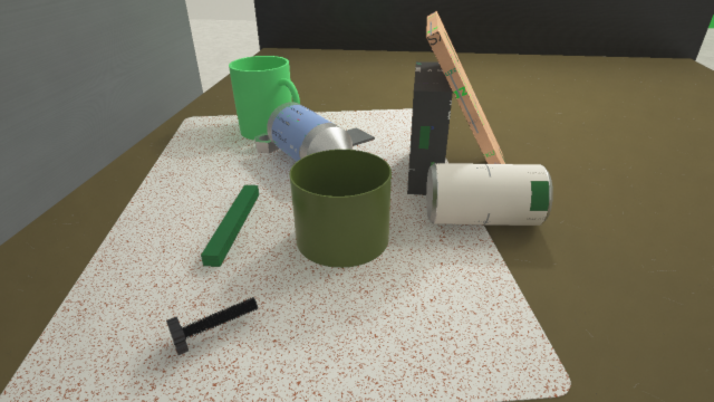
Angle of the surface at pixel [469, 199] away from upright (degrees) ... 21
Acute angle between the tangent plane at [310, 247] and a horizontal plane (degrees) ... 90
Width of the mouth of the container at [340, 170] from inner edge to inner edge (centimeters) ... 9.6
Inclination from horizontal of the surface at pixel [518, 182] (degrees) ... 36
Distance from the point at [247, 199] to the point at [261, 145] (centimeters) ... 15.3
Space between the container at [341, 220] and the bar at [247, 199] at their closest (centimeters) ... 6.4
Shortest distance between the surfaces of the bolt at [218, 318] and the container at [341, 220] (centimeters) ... 8.0
